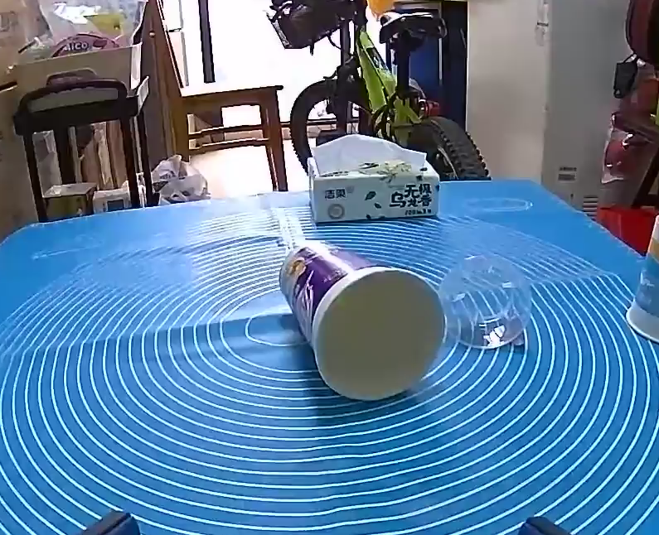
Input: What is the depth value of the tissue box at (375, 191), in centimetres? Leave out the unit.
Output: 65.1
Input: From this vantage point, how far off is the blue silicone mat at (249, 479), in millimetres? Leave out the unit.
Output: 306
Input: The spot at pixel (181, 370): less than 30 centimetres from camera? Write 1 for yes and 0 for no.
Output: 0
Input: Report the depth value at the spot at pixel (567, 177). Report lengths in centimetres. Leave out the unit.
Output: 157.5
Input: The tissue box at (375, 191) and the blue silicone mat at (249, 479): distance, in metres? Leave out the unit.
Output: 0.404
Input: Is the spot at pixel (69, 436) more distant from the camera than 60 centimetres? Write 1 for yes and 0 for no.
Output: 0
